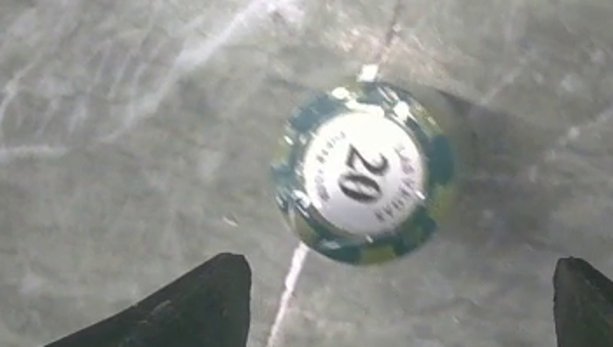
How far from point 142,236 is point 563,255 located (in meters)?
0.13

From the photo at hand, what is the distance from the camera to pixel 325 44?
0.23 metres

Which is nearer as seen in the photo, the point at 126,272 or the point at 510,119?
the point at 510,119

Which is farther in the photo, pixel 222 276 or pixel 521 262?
pixel 521 262

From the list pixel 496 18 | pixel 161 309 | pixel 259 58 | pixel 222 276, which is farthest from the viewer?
pixel 259 58

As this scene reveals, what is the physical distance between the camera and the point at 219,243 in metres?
0.25

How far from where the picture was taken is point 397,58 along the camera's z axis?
0.22 meters

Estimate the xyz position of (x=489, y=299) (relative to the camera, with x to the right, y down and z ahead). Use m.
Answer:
(0.055, 0.038, 0.223)

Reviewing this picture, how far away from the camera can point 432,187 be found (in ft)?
0.52

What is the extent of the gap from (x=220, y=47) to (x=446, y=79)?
7.0cm

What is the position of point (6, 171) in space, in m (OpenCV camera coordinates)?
(-0.097, -0.001, 0.265)

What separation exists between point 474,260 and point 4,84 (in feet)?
0.53

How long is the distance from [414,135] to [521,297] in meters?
0.09

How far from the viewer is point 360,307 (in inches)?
9.24

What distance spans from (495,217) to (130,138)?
0.12 meters

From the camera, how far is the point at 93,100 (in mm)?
253

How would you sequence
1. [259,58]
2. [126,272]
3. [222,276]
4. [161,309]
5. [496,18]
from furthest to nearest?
[126,272], [259,58], [496,18], [222,276], [161,309]

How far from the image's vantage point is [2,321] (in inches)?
10.68

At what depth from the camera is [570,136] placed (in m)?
0.21

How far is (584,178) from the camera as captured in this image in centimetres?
21.1

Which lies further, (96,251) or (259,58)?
(96,251)

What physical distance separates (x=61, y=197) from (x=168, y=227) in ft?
0.12

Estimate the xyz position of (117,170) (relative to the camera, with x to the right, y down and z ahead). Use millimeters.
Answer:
(-59, -1, 253)
